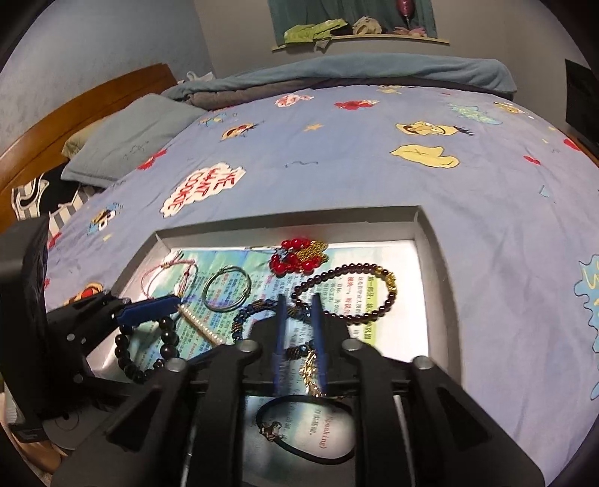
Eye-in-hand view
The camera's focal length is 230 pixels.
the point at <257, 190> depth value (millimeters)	304
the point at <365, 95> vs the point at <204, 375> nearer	point at <204, 375>
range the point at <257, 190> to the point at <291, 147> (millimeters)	146
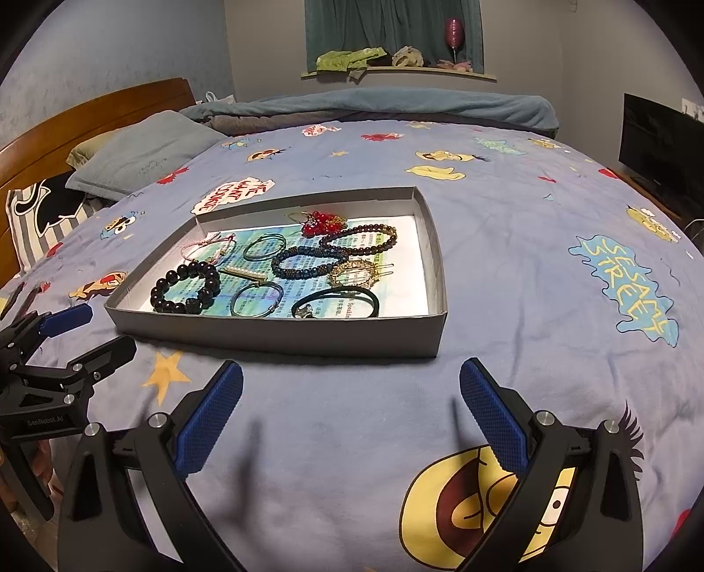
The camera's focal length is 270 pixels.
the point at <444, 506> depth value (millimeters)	89
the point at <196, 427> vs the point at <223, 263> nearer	point at <196, 427>
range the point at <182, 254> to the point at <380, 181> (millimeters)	300
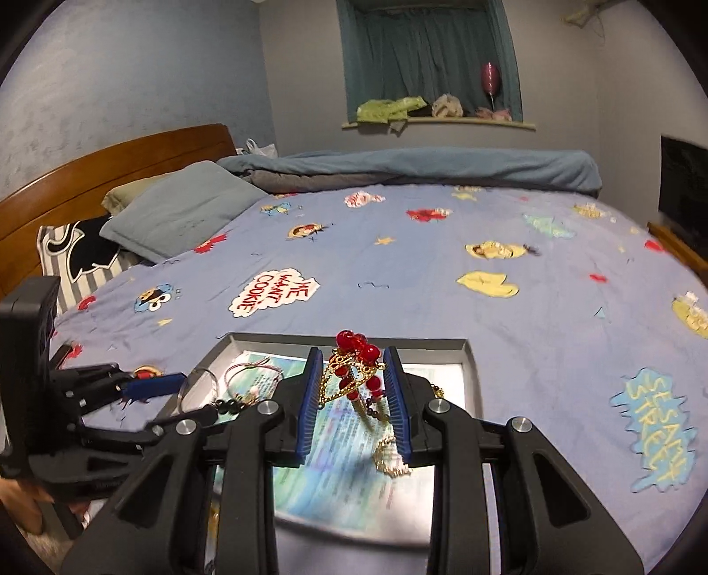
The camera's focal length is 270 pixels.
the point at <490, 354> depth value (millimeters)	268
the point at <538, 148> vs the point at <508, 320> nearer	point at <508, 320>
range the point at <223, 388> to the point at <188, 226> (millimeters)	720
